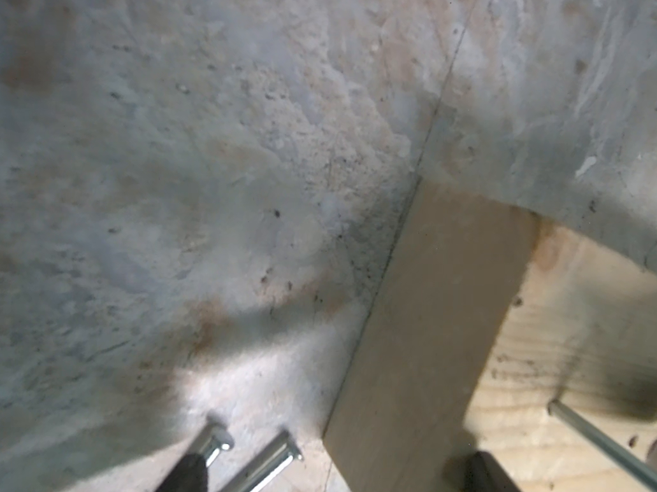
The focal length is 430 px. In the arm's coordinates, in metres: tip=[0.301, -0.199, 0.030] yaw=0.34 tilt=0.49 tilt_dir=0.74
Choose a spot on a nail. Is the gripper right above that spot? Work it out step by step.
Nail: at (610, 446)
Where the gripper would land: (294, 400)
Offset right in the picture ≈ 0.061 m
Offset up in the picture ≈ 0.001 m
Picture right, in the arm's axes = (cos(yaw), sin(yaw)) = (cos(0.34), sin(0.34)) = (0.943, 0.333)
Picture up, in the arm's axes = (-sin(yaw), cos(yaw)) = (-0.333, 0.943)
Move = offset right * picture right + offset up * picture up = 0.061 * (0.943, 0.333) + 0.001 * (-0.333, 0.943) = (0.057, 0.021) m
New position = tip + move = (0.301, -0.199) + (0.057, 0.021) = (0.358, -0.178) m
Length of the move = sqrt(0.057^2 + 0.021^2) = 0.061 m
Lined up (within 0.02 m)? 0.061 >= 0.02, so no
